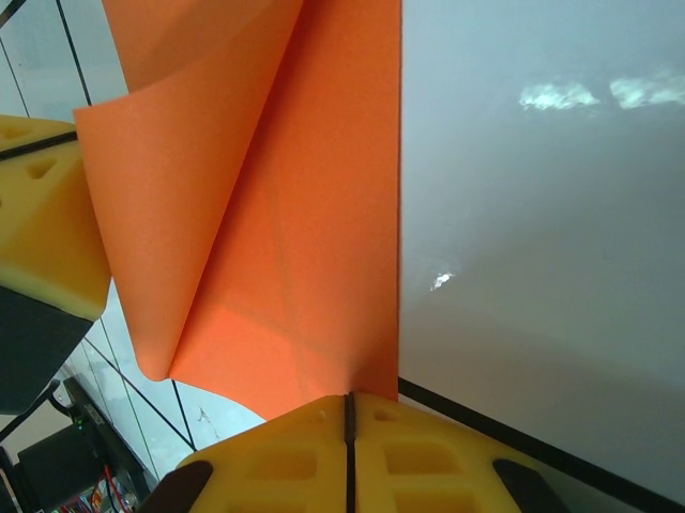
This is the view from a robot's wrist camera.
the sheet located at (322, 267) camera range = 3.4 in.
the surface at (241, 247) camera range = 4.2 in.
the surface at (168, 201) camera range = 3.3 in.
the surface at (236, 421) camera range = 6.0 in.
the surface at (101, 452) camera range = 15.5 in.
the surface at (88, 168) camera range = 3.3 in.
